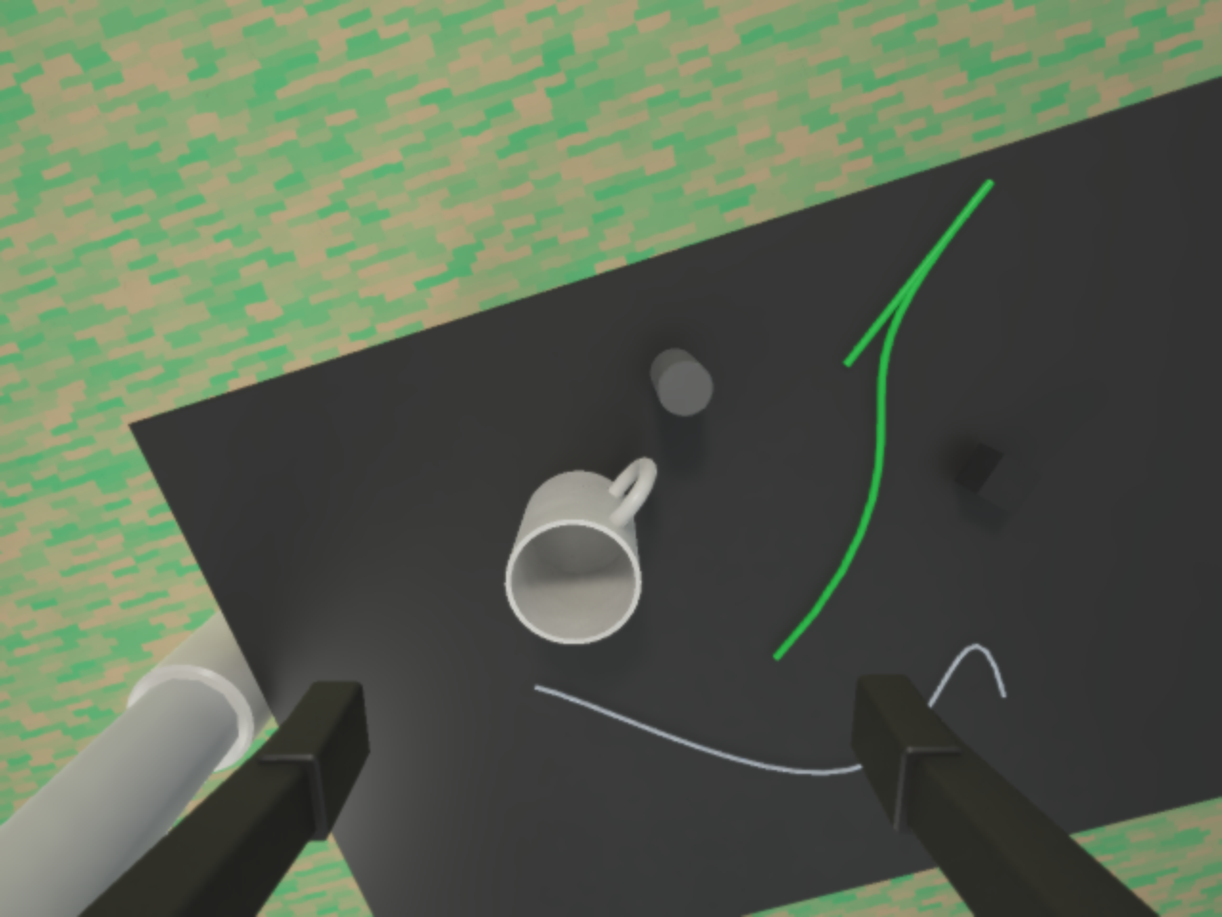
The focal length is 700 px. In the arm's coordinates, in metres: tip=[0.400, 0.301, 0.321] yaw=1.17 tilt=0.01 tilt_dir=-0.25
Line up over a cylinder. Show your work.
Cylinder: at (680, 383)
Spot straight below the gripper: (606, 397)
Error right in the picture ≈ 0.041 m
Error up in the picture ≈ 0.019 m
Picture right, in the arm's axes = (cos(yaw), sin(yaw)) = (cos(1.17), sin(1.17)) = (0.390, 0.921)
Picture up, in the arm's axes = (-sin(yaw), cos(yaw)) = (-0.921, 0.390)
Move = error right · picture right + error up · picture up = 0.041 · (0.390, 0.921) + 0.019 · (-0.921, 0.390) = (-0.002, 0.045) m
Target = tip + move = (0.400, 0.301) + (-0.002, 0.045) = (0.398, 0.346) m
Distance to move = √((-0.002)² + 0.045²) = 0.045 m
Lined up before moving (within 0.02 m)? 0.045 ≥ 0.02, so no
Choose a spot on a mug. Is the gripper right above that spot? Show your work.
Mug: at (579, 562)
Spot straight below the gripper: (606, 397)
Error right in the picture ≈ -0.021 m
Error up in the picture ≈ -0.115 m
Picture right, in the arm's axes = (cos(yaw), sin(yaw)) = (cos(1.17), sin(1.17)) = (0.390, 0.921)
Picture up, in the arm's axes = (-sin(yaw), cos(yaw)) = (-0.921, 0.390)
Move = error right · picture right + error up · picture up = -0.021 · (0.390, 0.921) + (-0.115) · (-0.921, 0.390) = (0.098, -0.064) m
Target = tip + move = (0.400, 0.301) + (0.098, -0.064) = (0.498, 0.237) m
Distance to move = √(0.098² + (-0.064)²) = 0.117 m
Lined up (within 0.02 m)? 0.117 ≥ 0.02, so no
